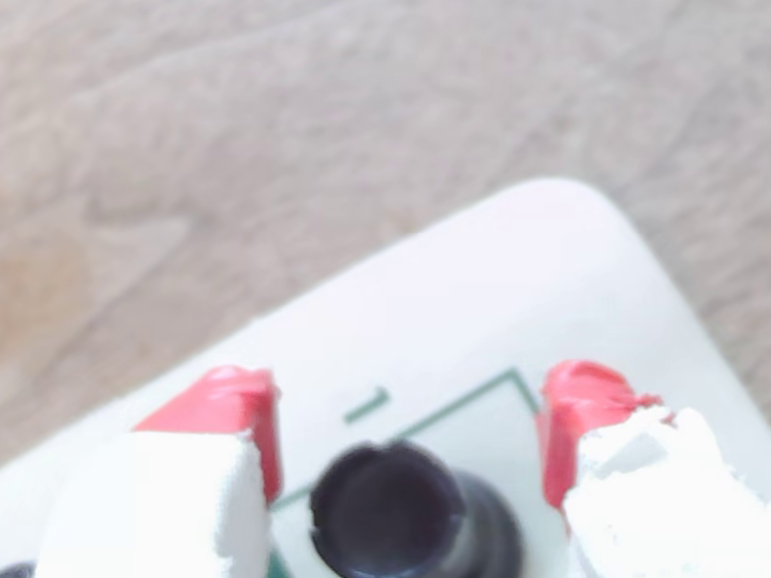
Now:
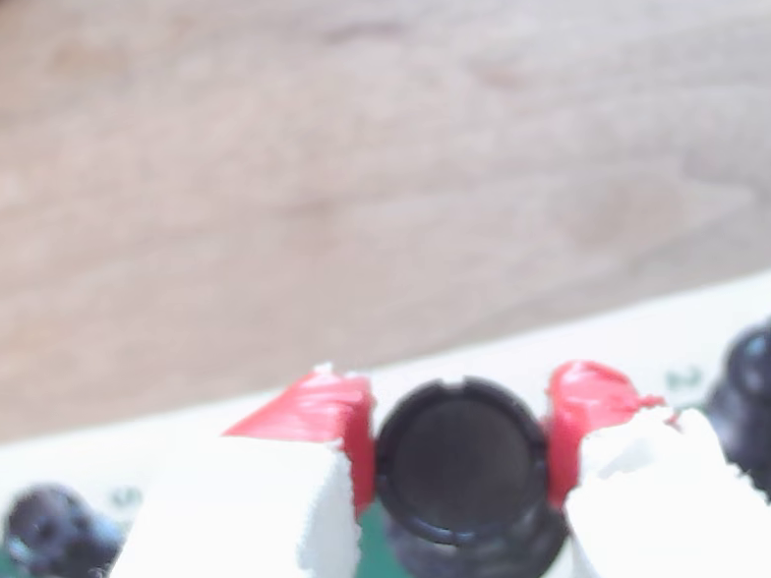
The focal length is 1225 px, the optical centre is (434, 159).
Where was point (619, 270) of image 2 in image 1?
[23, 390]
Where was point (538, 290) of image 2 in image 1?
out of view
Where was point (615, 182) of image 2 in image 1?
[5, 258]
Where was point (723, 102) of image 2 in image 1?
[137, 91]
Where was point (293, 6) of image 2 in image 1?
out of view
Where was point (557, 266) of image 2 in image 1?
out of view
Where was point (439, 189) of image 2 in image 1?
out of view
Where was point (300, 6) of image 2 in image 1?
out of view
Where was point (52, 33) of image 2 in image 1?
out of view
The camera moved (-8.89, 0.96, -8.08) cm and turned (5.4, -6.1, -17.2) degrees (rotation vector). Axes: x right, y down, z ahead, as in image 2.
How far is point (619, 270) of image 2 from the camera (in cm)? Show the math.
Same point in image 1: (23, 390)
Lens distortion: too large to triangulate
Estimated depth ≈ 24.7 cm
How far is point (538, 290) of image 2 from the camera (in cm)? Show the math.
Same point in image 1: out of view, so can't triangulate
Estimated depth ≈ 24.6 cm
